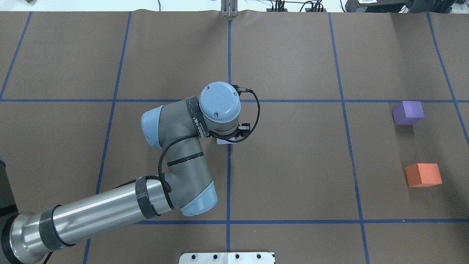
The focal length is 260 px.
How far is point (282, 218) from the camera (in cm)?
76.4
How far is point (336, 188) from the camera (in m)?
0.794
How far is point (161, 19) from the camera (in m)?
1.023
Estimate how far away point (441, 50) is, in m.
0.986
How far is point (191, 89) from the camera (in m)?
0.915
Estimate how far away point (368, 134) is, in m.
0.859
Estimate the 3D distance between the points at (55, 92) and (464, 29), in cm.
157.9
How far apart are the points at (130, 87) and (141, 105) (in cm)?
8.3
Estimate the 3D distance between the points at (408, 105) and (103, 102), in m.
1.020
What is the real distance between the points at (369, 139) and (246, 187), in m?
0.445
